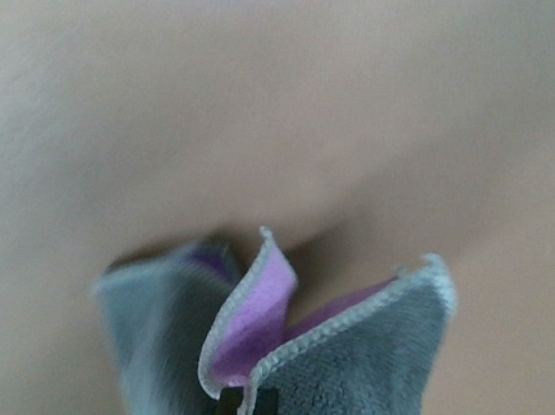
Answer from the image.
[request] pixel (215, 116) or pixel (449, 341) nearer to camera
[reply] Pixel (215, 116)
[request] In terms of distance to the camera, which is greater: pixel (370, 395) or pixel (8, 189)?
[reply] Pixel (8, 189)
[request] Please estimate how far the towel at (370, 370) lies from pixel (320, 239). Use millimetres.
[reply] Approx. 108 millimetres
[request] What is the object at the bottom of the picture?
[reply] It is a soft cloth, like a small towel, with stitched edges.
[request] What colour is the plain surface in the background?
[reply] The surface in the background is a beige-brown colour.
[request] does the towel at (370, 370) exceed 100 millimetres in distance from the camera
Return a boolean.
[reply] True
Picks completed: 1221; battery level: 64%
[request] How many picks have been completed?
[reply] 1221 picks have been completed.
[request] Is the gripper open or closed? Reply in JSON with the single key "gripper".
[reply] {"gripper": "closed"}
